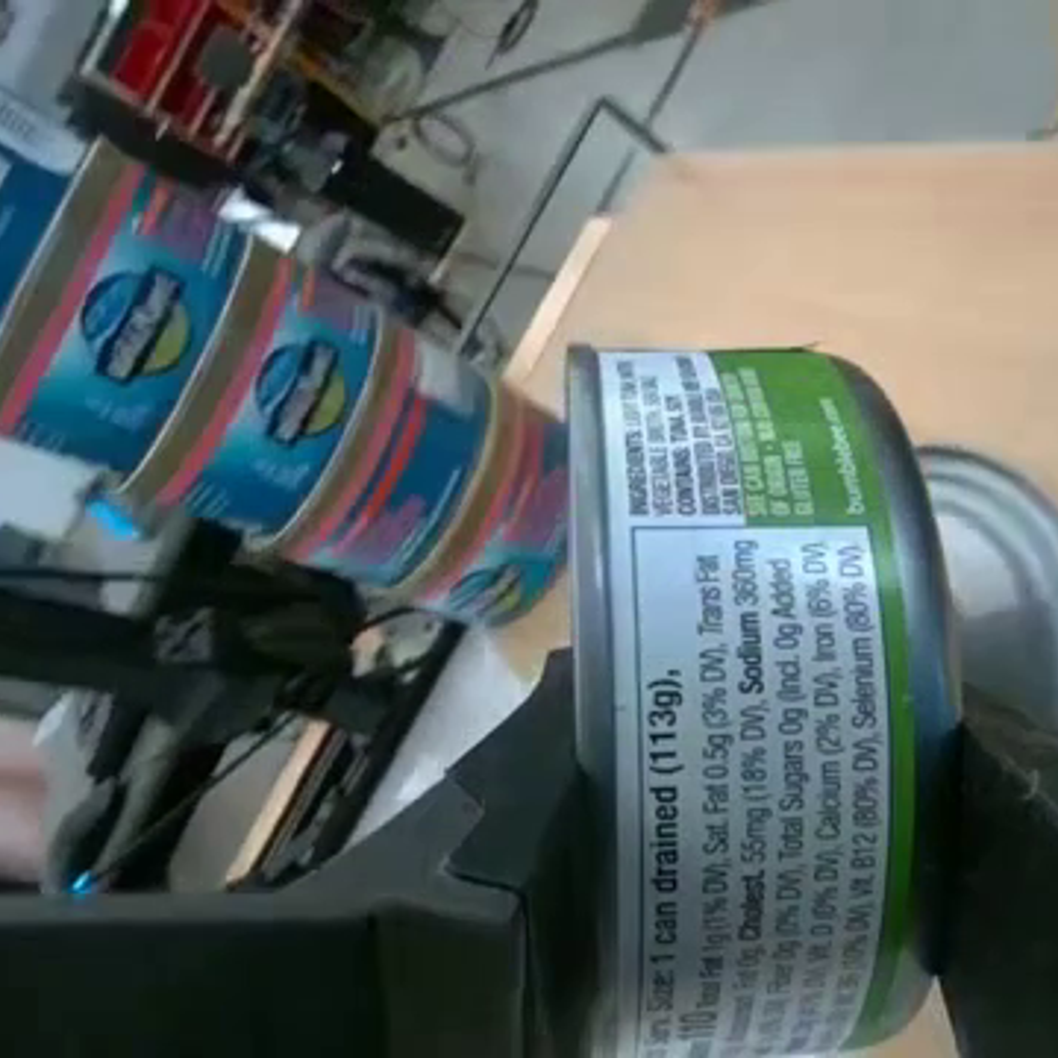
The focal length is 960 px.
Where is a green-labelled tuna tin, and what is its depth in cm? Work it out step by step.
Position in the image: (762, 662)
Opposite edges: (581, 704), (957, 696)
Span in the image = √((957 − 581)² + (704 − 696)²) = 376 px
Real span ≈ 3.4 cm
Distance from the camera = focal length × real span / span in the image = 960 × 3.4 / 376 = 8.7 cm
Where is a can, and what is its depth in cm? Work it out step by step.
Position in the image: (98, 357)
Opposite edges: (63, 453), (193, 193)
Span in the image = √((193 − 63)² + (453 − 193)²) = 291 px
Real span ≈ 7.6 cm
Distance from the camera = focal length × real span / span in the image = 960 × 7.6 / 291 = 25.1 cm
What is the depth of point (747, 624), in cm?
8.6
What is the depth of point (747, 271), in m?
0.307
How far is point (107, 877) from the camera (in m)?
0.920
